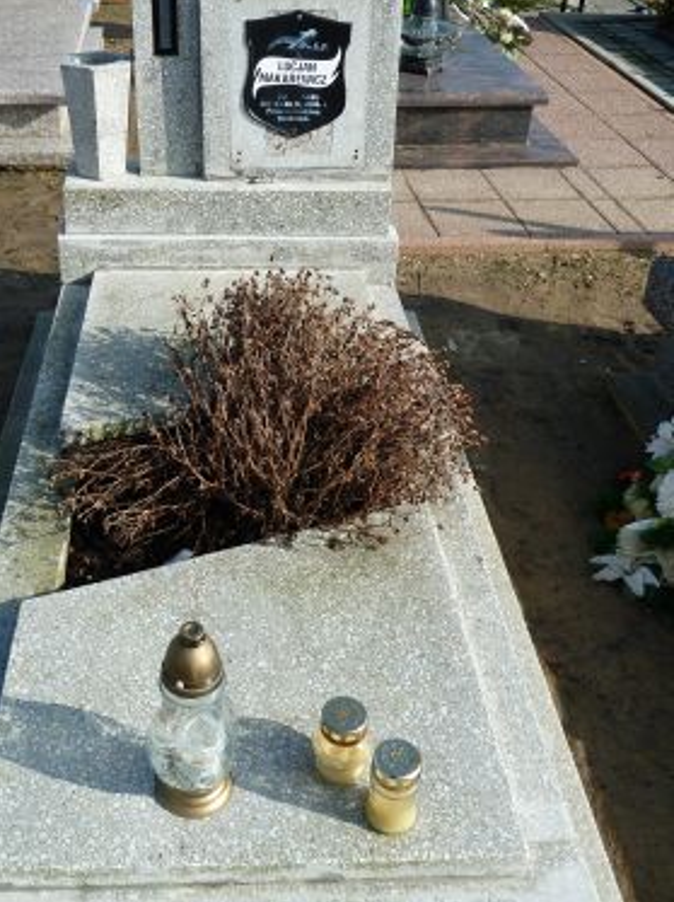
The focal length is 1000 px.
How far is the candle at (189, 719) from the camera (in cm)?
141.8
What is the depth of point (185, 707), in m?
1.360
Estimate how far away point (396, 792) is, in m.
1.399
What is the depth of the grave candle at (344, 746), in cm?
150.9
